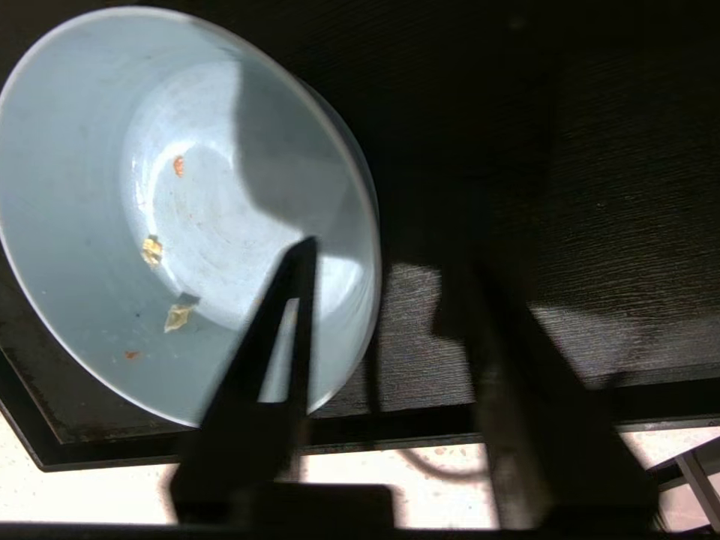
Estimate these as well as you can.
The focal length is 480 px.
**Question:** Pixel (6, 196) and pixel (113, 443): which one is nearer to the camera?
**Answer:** Pixel (6, 196).

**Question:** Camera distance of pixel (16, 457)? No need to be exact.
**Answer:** About 12 inches.

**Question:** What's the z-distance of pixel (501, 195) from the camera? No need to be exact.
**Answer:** About 6 inches.

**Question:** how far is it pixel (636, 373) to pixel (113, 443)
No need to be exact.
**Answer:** About 10 inches.

